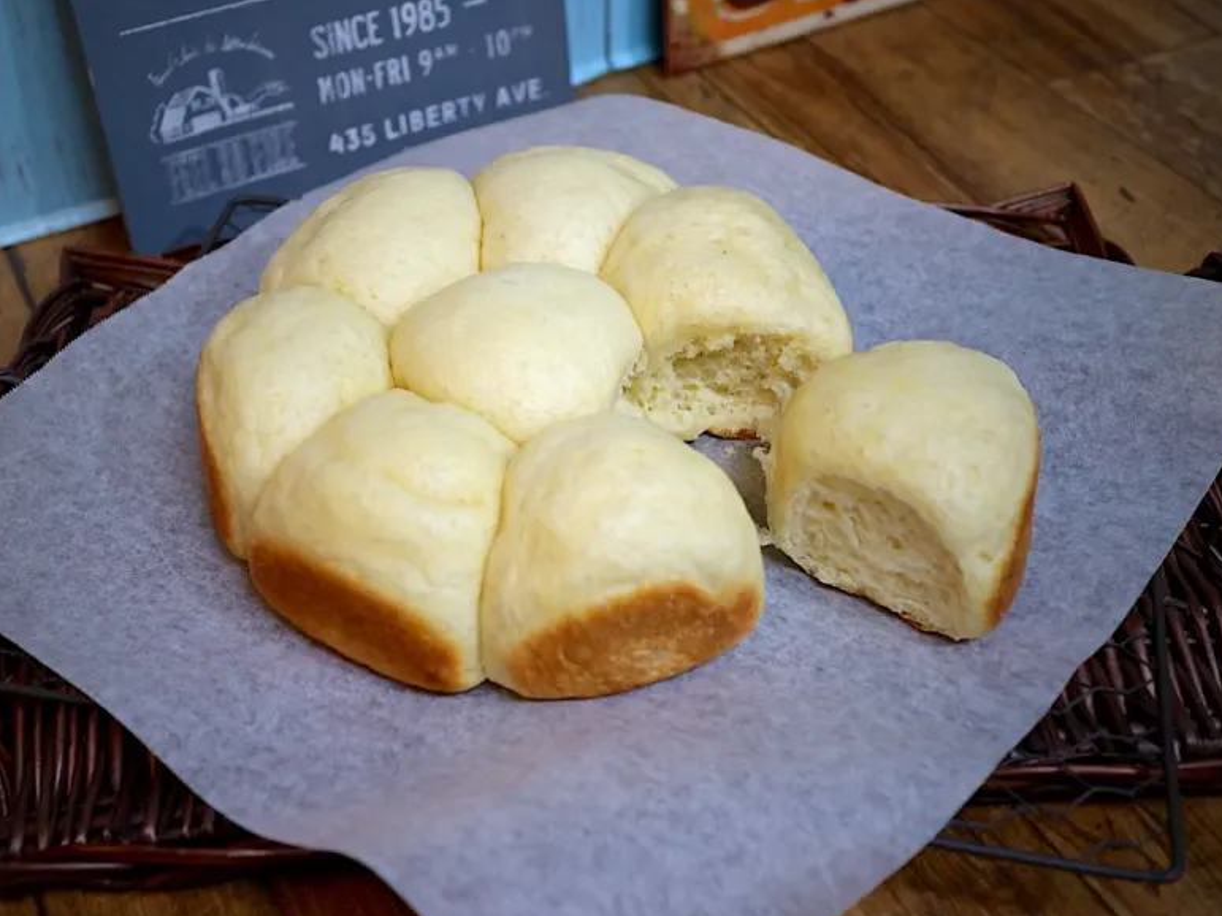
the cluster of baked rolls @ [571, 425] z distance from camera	58.2 centimetres.
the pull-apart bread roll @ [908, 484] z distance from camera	57.2 centimetres.
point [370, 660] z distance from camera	58.2 centimetres.
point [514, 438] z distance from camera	59.2 centimetres.
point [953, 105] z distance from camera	84.6 centimetres.
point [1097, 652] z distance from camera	58.5 centimetres.
